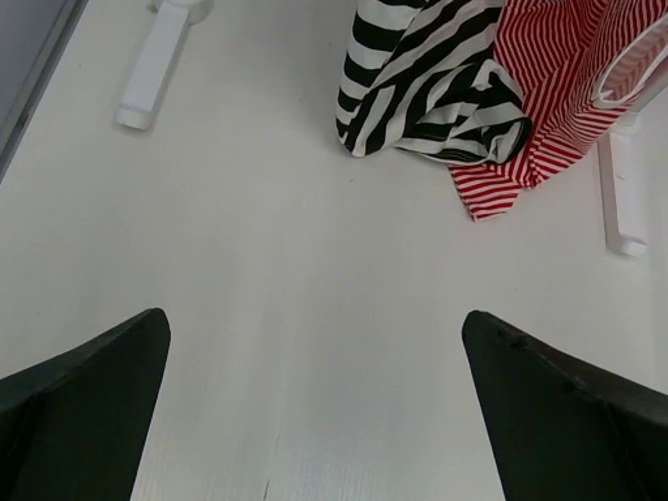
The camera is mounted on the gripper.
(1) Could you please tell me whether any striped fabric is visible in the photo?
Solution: Yes, there is striped fabric near the top of the photo.
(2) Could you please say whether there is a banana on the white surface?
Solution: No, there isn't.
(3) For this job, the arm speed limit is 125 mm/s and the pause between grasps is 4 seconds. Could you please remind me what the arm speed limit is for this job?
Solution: It is 125 mm/s.
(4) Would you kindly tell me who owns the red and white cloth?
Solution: I'm sorry, but the photo can't show who owns it.
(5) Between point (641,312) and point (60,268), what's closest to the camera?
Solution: point (60,268)
